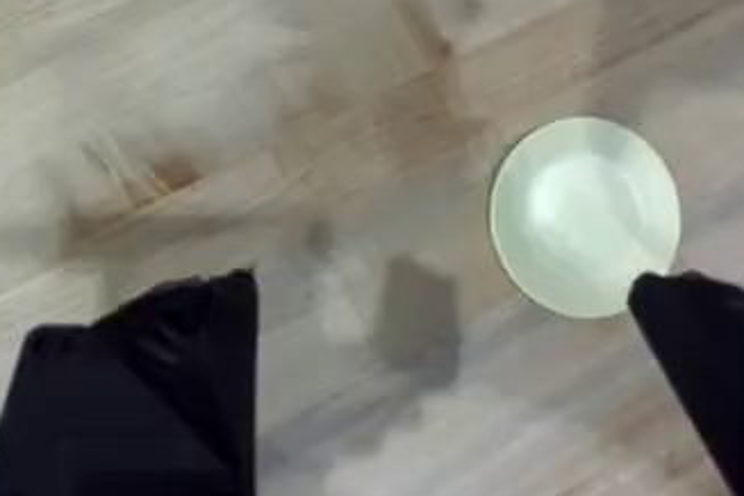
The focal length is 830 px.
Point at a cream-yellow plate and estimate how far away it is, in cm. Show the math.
Location: (585, 196)
Opposite edges: (511, 279), (654, 151)
Span in the image = √((654 - 511)² + (279 - 151)²) = 192 px
Actual span ≈ 11.4 cm
Distance = focal length × actual span / span in the image = 830 × 11.4 / 192 = 49.3 cm
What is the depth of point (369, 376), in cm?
45.8
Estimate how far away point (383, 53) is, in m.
0.473
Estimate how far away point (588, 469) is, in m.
0.471
